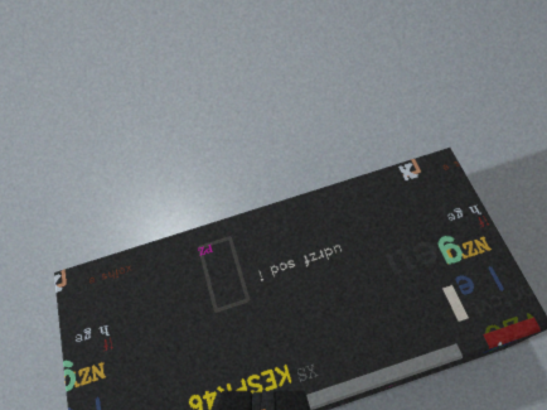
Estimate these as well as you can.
**Question:** what's the real distance the box located at (291, 304) to the point at (165, 35)
A. 19.5 centimeters
B. 10.3 centimeters
**Answer:** A.

**Question:** Let me know the depth of the box located at (291, 304).
A. 11.5 centimeters
B. 23.6 centimeters
C. 16.4 centimeters
**Answer:** C.

**Question:** what is distance of the point at (206, 71) to the camera
A. 27.1 centimeters
B. 16.5 centimeters
C. 10.0 centimeters
**Answer:** A.

**Question:** From where this photo was taken, how far away is the point at (158, 144)?
A. 25.2 centimeters
B. 44.2 centimeters
**Answer:** A.

**Question:** Quick check: how far is the point at (298, 174) from the point at (132, 316)?
A. 10.7 centimeters
B. 49.3 centimeters
C. 17.8 centimeters
D. 29.7 centimeters
**Answer:** A.

**Question:** Identify whichever of the point at (206, 131) and the point at (431, 264) lies farther from the camera.
A. the point at (431, 264)
B. the point at (206, 131)
**Answer:** B.

**Question:** Estimate the distance between the camera and the point at (132, 316).
A. 16.7 centimeters
B. 24.3 centimeters
**Answer:** A.

**Question:** Which has the larger distance to the camera, the point at (165, 35) or the point at (298, 174)?
A. the point at (165, 35)
B. the point at (298, 174)
**Answer:** A.

